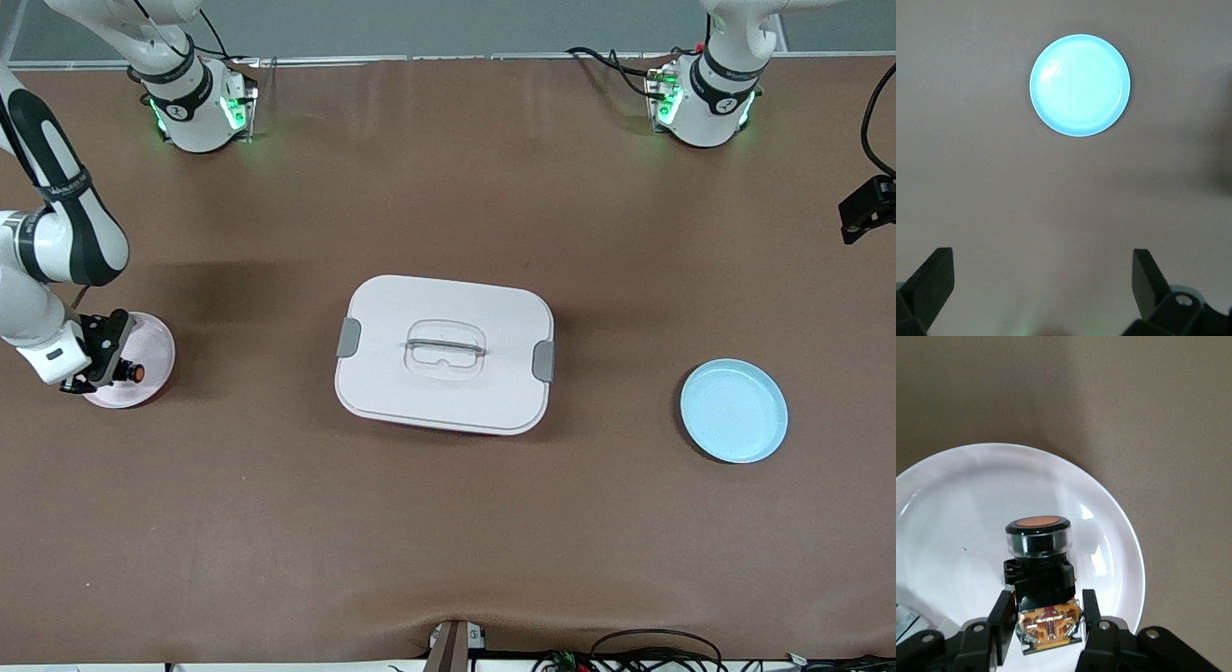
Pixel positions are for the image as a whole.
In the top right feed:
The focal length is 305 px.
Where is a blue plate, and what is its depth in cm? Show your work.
Position in the image: (1080, 85)
Endpoints: (1080, 34), (1080, 136)
Size in pixels = 136 - 34 = 102 px
True size: about 18.7 cm
Depth = focal length * true size / size in pixels = 305 * 18.7 / 102 = 55.9 cm
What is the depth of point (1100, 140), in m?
0.597
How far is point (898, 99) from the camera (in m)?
0.619
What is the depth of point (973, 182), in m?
0.638
